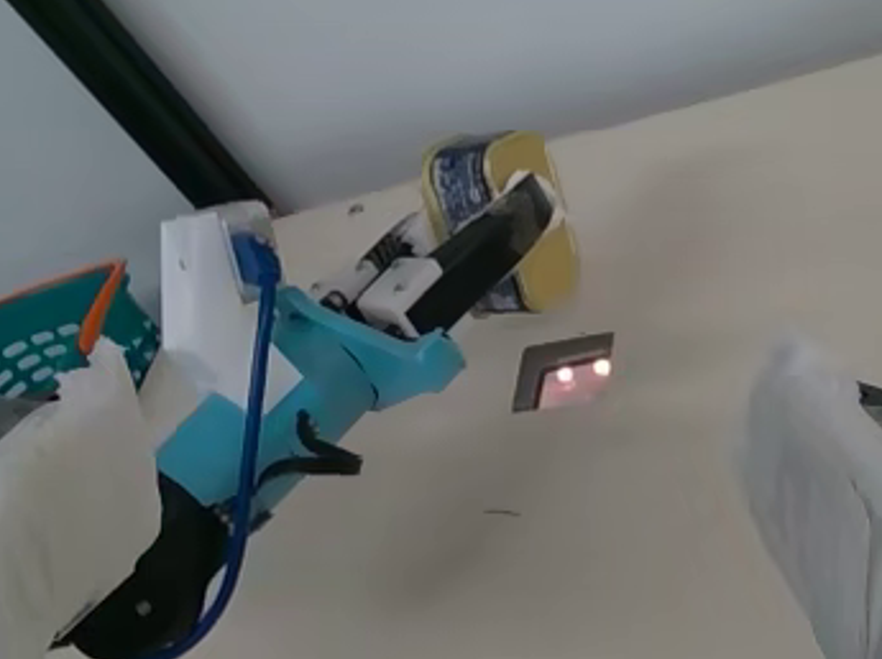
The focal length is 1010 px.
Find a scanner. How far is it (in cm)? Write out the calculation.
Location: (563, 371)
Opposite edges: (517, 381), (613, 363)
Size in pixels = √((613 - 517)² + (381 - 363)²) = 98 px
Physical size ≈ 6.3 cm
Depth = focal length · physical size / size in pixels = 1010 · 6.3 / 98 = 64.9 cm
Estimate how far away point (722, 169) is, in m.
0.651
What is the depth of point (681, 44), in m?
0.727
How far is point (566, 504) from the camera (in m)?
0.558
